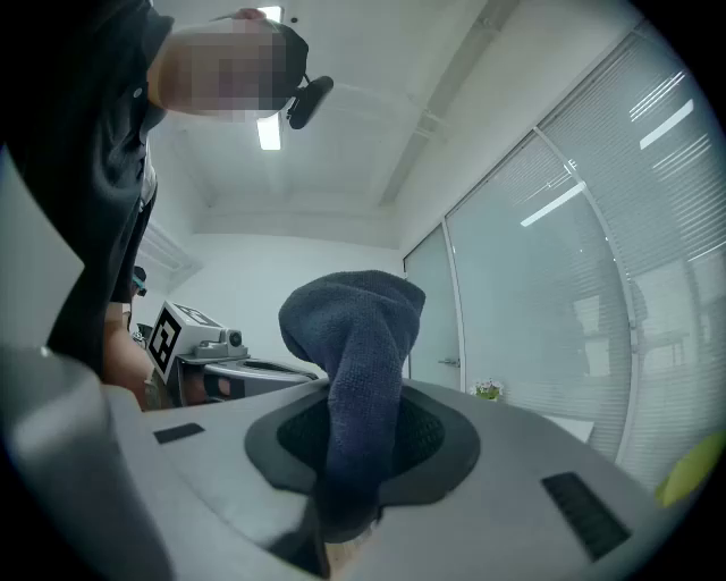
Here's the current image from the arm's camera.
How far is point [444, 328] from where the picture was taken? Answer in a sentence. The estimated depth of point [444, 328] from the camera is 141.8 cm.
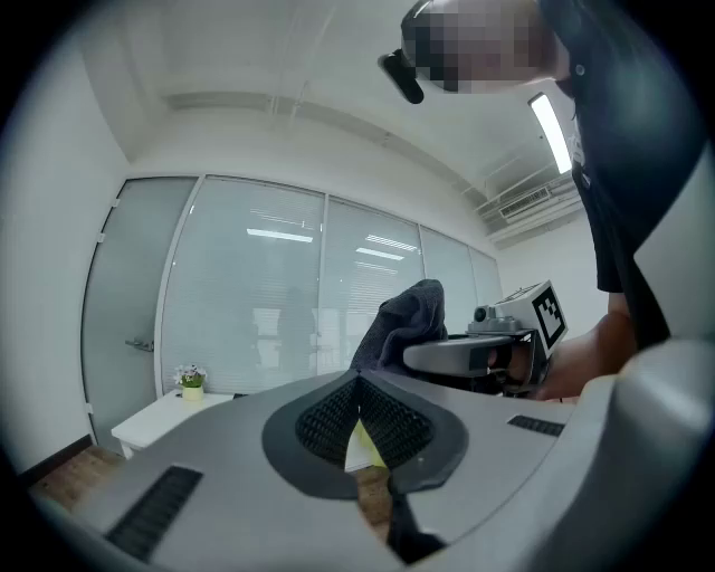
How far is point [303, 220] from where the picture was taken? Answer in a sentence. The estimated depth of point [303, 220] from the camera is 120.0 cm.
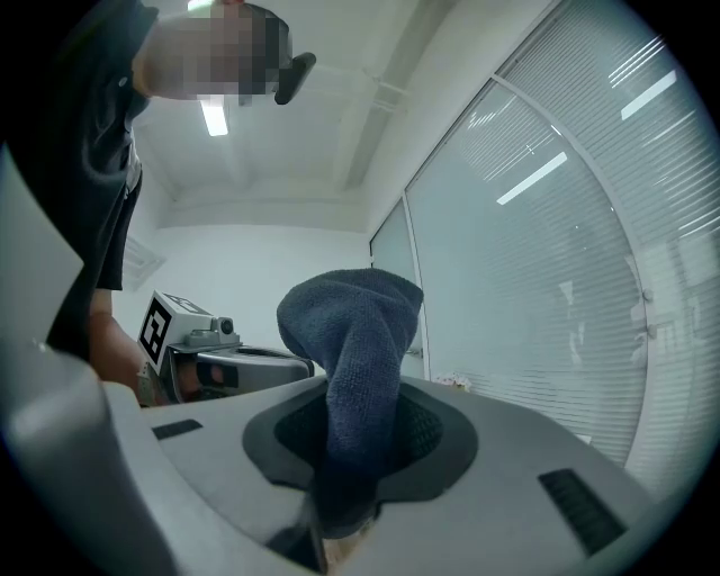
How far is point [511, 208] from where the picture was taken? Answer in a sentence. The estimated depth of point [511, 208] from the camera is 51.5 cm.
